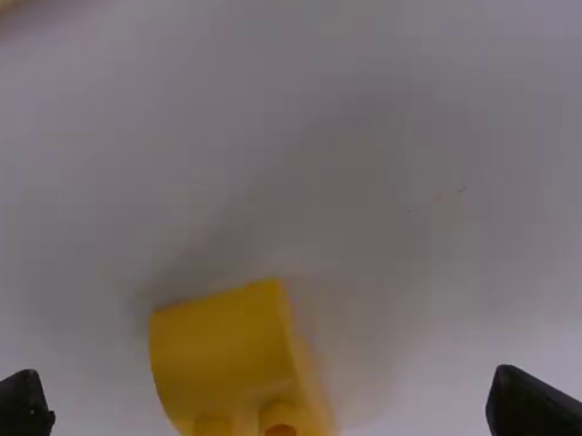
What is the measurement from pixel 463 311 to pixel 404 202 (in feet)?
0.119

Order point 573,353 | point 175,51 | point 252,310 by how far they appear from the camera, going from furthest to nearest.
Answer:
point 573,353 > point 252,310 > point 175,51

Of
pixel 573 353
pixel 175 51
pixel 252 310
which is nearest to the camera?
pixel 175 51

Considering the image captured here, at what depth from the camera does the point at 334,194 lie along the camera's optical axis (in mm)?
92

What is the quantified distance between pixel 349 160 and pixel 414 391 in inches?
2.89

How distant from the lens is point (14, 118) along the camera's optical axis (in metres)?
0.079

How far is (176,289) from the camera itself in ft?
0.334

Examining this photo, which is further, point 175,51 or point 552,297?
point 552,297

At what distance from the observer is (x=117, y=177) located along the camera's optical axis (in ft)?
0.284

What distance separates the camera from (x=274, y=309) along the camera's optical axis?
0.315 feet

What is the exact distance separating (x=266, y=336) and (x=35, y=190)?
54mm

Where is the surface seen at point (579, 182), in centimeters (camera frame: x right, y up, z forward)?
(5.8, 0.7, 9.5)

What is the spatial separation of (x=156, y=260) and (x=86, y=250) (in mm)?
15

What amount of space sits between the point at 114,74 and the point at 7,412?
6.4cm

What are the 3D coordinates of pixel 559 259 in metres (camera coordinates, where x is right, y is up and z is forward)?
(0.060, -0.009, 0.106)

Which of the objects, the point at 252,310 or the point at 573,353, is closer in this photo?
the point at 252,310

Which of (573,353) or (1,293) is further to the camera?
(573,353)

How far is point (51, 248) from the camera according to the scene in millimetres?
94

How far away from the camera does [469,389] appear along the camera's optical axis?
0.128m

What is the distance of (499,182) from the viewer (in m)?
0.094

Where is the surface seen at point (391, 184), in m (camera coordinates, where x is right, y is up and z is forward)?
(0.020, 0.007, 0.092)

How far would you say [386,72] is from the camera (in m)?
0.081

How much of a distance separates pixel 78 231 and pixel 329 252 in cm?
5.3
